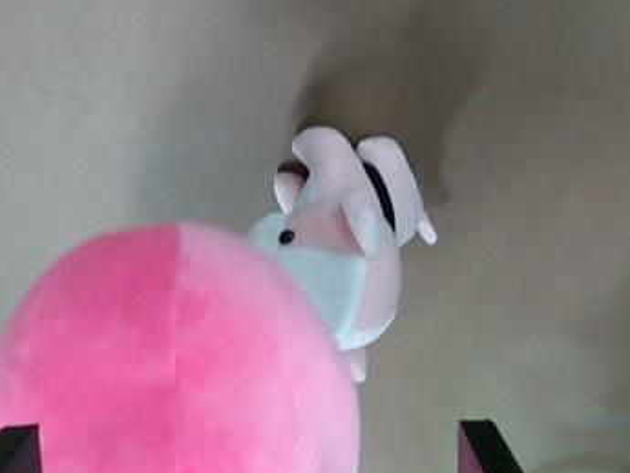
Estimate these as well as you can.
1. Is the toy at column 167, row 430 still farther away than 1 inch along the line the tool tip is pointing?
no
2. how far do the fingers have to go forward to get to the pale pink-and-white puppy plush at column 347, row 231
about 29.8 centimeters
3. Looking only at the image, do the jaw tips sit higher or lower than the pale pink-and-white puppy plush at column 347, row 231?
lower
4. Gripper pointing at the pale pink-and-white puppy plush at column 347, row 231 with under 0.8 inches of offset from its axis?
no
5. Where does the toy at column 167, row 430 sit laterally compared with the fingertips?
left 2.2 centimeters
